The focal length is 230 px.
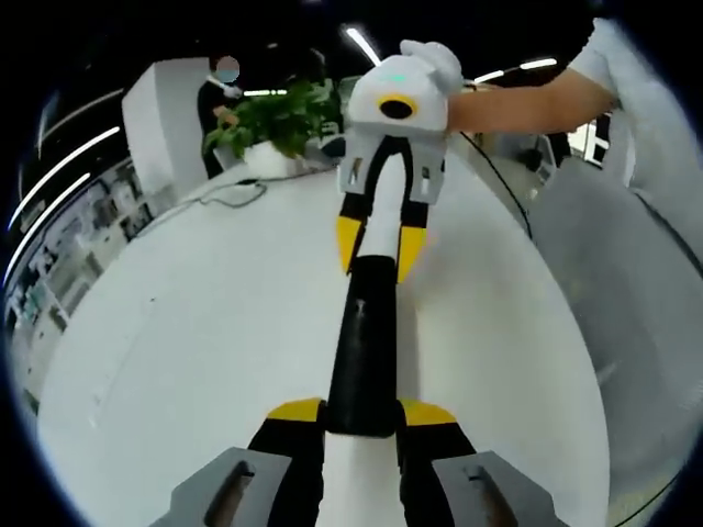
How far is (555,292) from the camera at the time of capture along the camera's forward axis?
0.692 ft

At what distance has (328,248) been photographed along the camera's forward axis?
311 mm

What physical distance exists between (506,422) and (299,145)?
2.236ft

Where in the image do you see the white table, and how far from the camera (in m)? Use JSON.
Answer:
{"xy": [186, 350], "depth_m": 0.201}

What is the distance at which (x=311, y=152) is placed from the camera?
55.8cm

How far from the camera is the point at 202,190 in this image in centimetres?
76.4

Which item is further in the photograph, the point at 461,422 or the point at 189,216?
the point at 189,216

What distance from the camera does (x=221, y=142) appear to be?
0.434 metres

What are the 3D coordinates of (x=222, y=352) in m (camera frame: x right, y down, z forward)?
(-0.143, 0.071, 0.199)

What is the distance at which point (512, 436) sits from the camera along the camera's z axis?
12.0 centimetres

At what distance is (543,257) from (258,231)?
19.17 inches

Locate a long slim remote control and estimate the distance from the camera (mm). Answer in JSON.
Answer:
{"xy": [364, 350], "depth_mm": 127}

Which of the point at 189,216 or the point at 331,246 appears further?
the point at 189,216

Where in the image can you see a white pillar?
(166,121)

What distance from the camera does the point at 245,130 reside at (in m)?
0.436

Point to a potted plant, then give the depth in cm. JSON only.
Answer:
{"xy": [275, 121], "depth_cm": 45.5}

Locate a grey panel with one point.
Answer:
[627,275]

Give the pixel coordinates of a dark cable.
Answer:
[236, 205]

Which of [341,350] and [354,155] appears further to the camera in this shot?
[354,155]

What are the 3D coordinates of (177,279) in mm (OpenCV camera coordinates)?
(-315, -7, 303)

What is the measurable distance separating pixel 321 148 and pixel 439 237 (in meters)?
0.526

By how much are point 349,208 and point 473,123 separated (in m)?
0.181

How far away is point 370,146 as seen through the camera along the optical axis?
177 mm
